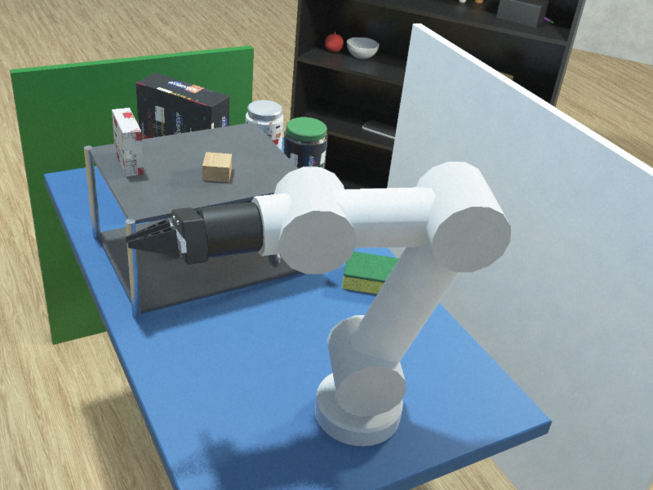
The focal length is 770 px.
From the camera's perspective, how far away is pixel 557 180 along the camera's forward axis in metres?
1.469

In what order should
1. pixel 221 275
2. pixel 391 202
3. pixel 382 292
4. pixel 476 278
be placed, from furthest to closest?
pixel 476 278 > pixel 221 275 > pixel 382 292 > pixel 391 202

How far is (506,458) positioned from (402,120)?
0.851 metres

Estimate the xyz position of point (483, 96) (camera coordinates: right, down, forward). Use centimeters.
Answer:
(33.0, -31.1, 161.3)

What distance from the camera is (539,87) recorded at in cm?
253.8

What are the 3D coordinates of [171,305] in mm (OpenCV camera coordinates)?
(-252, 98, 1250)

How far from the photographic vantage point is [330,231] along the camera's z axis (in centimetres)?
89.6

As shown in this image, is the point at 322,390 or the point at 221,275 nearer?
the point at 322,390

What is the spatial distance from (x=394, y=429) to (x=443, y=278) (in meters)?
0.261

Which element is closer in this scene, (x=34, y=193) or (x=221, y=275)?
(x=221, y=275)

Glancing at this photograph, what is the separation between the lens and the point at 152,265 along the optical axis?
52.07 inches

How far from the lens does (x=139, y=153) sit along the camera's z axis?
3.963ft

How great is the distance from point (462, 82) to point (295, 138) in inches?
16.97

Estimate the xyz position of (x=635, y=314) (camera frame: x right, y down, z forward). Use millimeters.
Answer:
(550, 123, 1366)

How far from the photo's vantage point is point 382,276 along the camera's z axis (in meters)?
1.313

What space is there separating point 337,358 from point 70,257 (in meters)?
1.126

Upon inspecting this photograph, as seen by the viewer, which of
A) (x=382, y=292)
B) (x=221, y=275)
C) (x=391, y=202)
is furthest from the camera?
(x=221, y=275)

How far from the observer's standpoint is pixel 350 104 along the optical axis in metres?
2.849

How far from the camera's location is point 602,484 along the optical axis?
153.2cm

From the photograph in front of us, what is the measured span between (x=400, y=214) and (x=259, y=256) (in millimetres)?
527

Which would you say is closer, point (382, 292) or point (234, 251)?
point (234, 251)

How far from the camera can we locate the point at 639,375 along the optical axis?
4.549 feet

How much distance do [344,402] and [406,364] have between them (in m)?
0.210
